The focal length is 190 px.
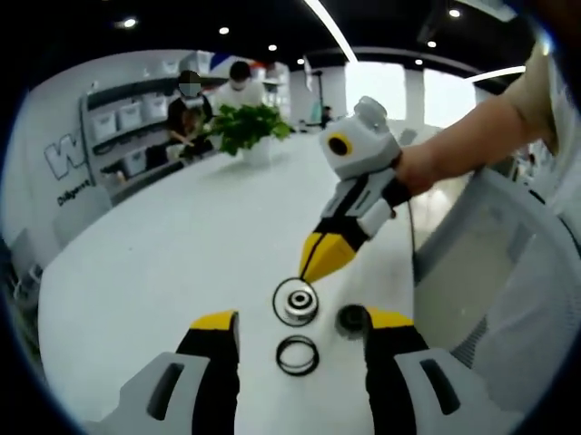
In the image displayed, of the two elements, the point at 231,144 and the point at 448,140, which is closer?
the point at 448,140

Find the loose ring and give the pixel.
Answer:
[280, 354]

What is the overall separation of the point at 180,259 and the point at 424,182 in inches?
16.61

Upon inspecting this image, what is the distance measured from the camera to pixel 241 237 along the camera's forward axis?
37.1 centimetres

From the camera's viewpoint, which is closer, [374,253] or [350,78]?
[374,253]

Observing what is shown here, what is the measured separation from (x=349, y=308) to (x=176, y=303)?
0.817 feet

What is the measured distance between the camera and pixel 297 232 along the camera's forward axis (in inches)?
14.67

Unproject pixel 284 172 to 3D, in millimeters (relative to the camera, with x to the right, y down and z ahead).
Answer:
(-46, -187, 704)

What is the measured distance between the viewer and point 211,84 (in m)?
2.192

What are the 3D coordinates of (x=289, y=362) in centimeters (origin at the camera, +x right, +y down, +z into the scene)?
(-0.8, 15.2, 16.8)

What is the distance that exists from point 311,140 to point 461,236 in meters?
1.324

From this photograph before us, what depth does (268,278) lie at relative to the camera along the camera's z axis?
27.8 cm

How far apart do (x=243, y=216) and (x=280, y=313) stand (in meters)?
0.275

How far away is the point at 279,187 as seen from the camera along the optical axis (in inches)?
22.85

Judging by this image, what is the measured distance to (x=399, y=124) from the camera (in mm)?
3944

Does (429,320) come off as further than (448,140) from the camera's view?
Yes

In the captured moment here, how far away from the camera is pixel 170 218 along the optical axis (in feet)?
1.555

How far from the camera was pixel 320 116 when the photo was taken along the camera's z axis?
6.178 ft
